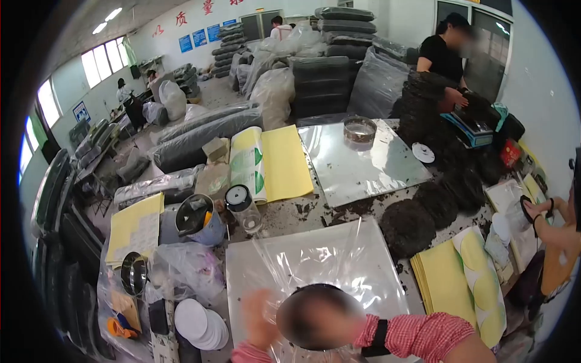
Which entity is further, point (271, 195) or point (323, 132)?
point (323, 132)

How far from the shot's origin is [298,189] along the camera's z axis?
2.340 ft

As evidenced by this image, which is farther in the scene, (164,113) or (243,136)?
(164,113)

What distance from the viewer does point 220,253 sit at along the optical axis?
567 mm

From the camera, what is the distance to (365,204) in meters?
0.662

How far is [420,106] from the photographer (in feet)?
2.497

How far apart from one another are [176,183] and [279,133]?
0.575m

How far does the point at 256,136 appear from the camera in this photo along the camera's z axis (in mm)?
917

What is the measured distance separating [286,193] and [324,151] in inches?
11.28

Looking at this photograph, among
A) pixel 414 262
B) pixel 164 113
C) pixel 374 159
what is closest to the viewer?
pixel 414 262

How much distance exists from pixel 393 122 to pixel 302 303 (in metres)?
1.092

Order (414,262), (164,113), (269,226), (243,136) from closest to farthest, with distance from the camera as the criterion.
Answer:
(414,262)
(269,226)
(243,136)
(164,113)

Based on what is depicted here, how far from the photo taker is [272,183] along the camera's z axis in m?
0.749

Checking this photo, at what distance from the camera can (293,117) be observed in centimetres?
201.7

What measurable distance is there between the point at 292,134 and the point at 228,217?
0.521m

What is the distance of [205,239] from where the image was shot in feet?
1.669

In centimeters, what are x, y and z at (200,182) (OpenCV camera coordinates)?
(-41.8, -2.7, 66.6)

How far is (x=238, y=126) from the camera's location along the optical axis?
0.957 metres

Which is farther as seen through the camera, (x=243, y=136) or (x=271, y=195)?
(x=243, y=136)

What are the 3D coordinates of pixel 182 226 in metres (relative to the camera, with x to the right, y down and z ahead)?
(-0.383, 0.117, 0.486)

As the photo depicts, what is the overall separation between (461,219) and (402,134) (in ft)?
1.829

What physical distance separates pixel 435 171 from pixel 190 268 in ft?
3.410

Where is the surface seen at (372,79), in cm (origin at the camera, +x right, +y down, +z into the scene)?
(76.8, -124.7, 175.1)
